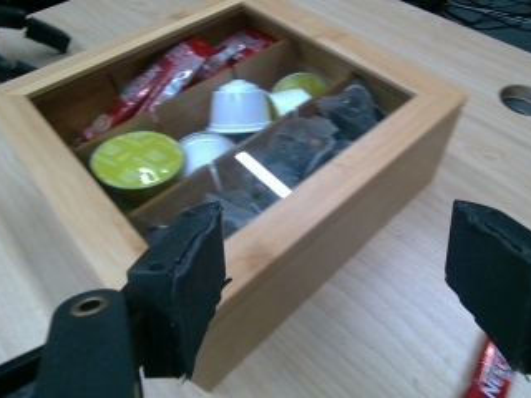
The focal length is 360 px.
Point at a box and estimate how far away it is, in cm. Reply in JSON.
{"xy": [286, 252], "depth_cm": 17.0}
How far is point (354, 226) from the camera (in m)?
0.223
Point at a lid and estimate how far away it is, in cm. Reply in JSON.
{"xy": [138, 160], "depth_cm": 22.2}
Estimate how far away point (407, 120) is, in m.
0.219
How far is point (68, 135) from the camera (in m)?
0.279
